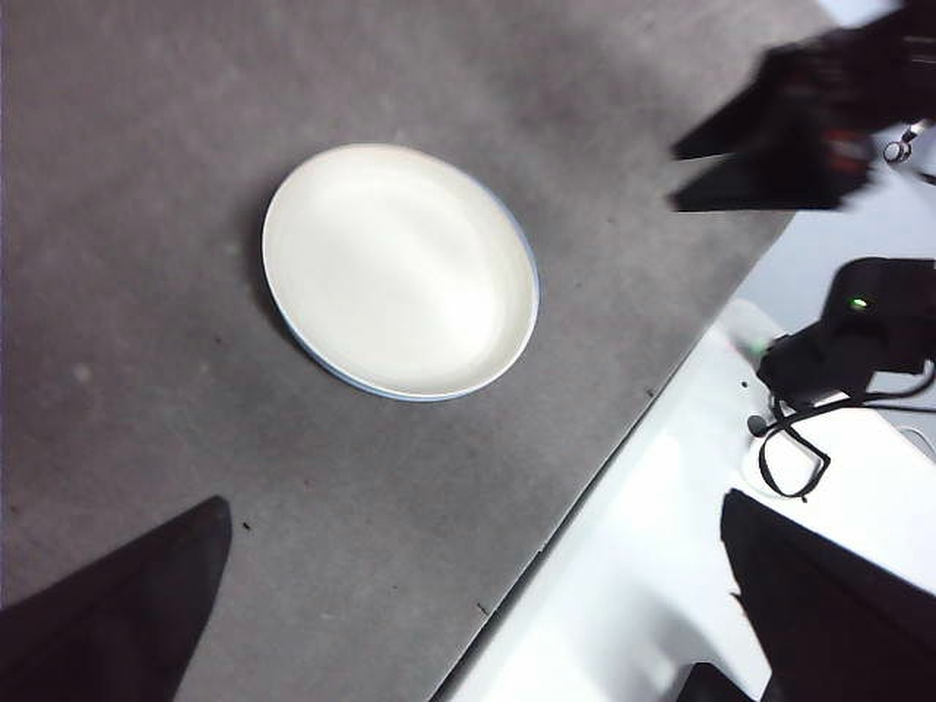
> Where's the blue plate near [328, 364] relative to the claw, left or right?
left
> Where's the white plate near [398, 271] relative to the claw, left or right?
left
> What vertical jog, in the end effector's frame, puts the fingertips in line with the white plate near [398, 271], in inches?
1.9 down
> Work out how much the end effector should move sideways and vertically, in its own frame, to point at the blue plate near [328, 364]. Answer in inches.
4.0 left / 3.6 down
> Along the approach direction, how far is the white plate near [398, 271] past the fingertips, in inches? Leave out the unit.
15.2
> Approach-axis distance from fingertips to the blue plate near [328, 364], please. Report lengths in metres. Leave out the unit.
0.306
